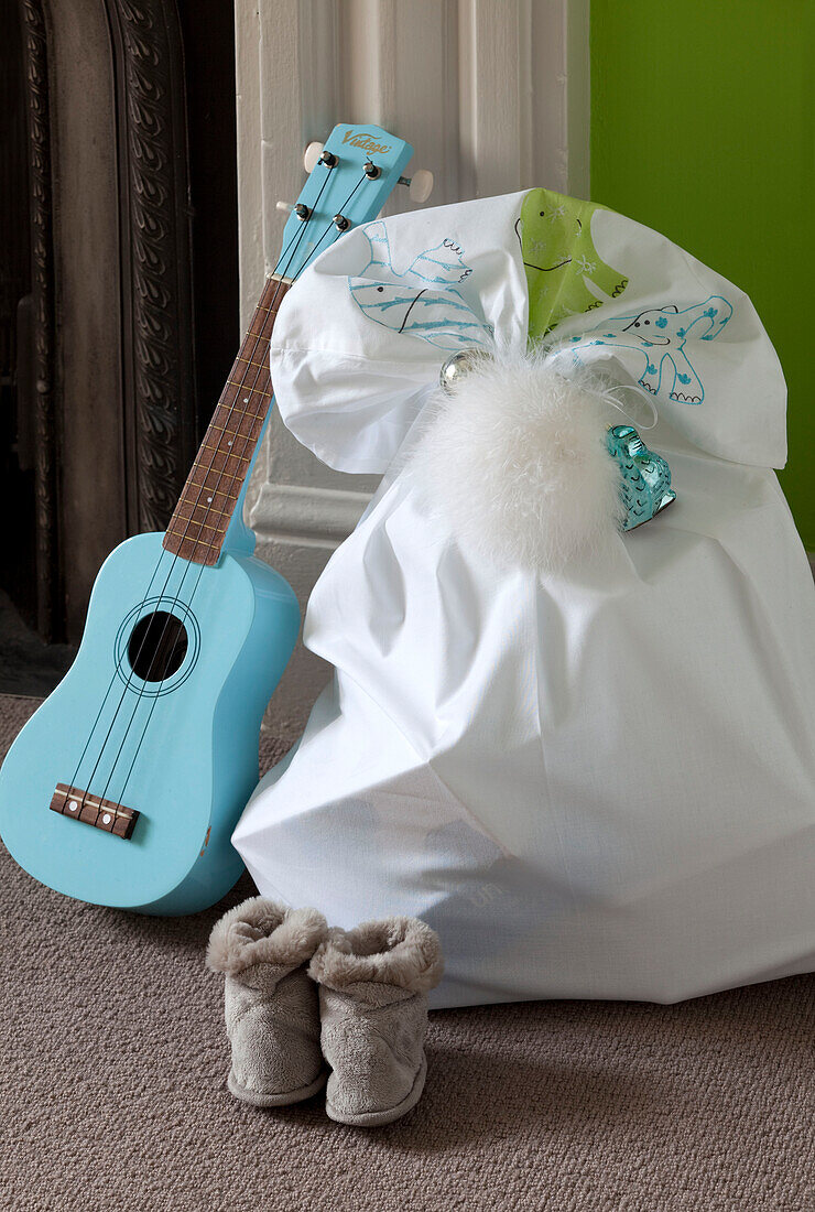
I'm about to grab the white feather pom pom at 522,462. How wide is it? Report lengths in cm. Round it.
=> 13cm
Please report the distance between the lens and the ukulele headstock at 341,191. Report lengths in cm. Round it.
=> 117cm
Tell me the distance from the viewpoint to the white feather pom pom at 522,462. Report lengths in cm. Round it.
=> 97cm
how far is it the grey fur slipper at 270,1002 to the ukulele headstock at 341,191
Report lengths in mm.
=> 578mm
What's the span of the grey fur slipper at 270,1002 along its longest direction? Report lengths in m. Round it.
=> 0.12m
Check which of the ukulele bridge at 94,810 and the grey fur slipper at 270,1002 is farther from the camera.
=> the ukulele bridge
